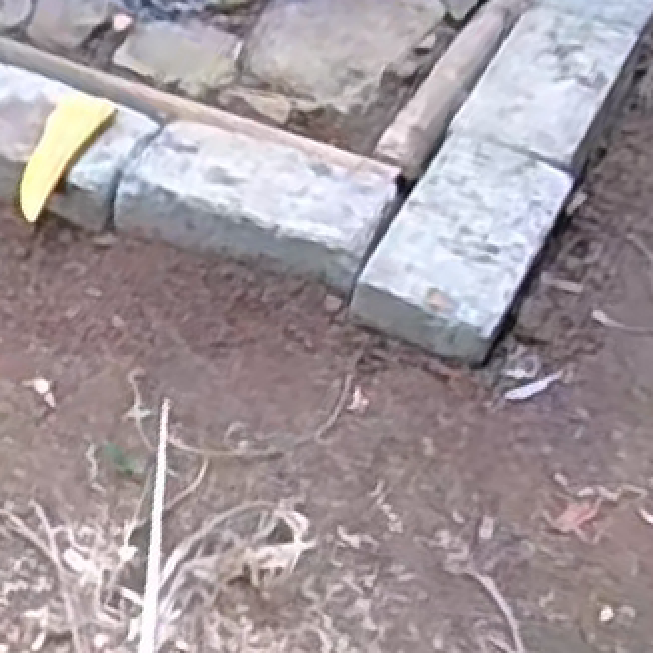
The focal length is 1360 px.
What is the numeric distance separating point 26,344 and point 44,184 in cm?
12.6

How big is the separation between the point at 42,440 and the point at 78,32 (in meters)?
0.455

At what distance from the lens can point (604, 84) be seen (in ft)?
3.896

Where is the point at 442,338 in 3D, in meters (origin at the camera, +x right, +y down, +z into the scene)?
(0.084, 0.009, 0.999)

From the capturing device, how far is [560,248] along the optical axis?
1117mm

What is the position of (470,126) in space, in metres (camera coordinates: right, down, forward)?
(0.117, -0.164, 1.140)

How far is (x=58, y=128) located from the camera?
1090 millimetres

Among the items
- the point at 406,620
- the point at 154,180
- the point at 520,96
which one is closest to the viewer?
the point at 406,620

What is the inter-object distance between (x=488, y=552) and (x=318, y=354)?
201 mm

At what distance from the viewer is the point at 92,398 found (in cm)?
99.8

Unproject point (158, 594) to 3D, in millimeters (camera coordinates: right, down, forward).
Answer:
(-107, 170, 851)

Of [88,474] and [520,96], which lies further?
[520,96]

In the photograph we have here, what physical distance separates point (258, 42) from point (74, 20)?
0.175 m

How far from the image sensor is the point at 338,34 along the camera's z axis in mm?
1252

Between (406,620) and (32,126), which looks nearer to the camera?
(406,620)

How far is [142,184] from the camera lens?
1.065 meters

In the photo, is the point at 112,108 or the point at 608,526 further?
the point at 112,108

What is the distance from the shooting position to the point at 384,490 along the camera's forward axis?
934 mm

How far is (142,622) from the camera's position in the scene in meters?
0.840

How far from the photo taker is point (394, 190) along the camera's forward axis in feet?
3.542

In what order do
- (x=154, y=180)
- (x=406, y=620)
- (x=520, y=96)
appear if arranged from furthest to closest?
(x=520, y=96) → (x=154, y=180) → (x=406, y=620)

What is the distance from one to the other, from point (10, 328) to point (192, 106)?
262 millimetres

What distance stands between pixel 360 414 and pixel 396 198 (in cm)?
18.8
